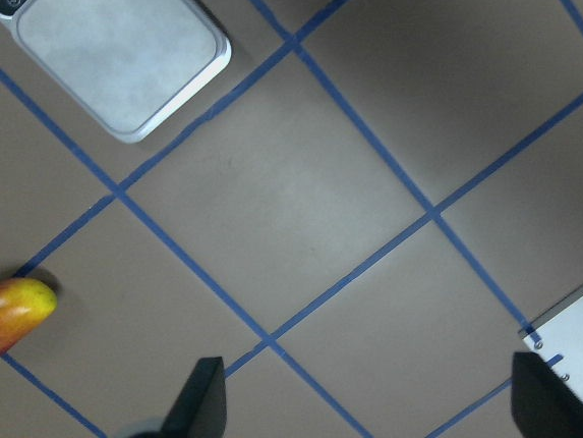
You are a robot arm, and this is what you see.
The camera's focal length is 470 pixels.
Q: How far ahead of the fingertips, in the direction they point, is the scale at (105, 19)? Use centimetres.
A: 28.0 centimetres
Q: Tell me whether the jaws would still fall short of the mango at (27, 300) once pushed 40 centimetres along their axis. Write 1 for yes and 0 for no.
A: 0
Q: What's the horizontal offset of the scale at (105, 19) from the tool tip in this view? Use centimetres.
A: 21.3 centimetres to the left
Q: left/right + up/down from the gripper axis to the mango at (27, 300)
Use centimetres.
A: 31.8 centimetres to the left; 8.4 centimetres down
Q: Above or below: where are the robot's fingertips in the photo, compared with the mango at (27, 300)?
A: below
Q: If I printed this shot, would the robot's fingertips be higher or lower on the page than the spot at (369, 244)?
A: lower
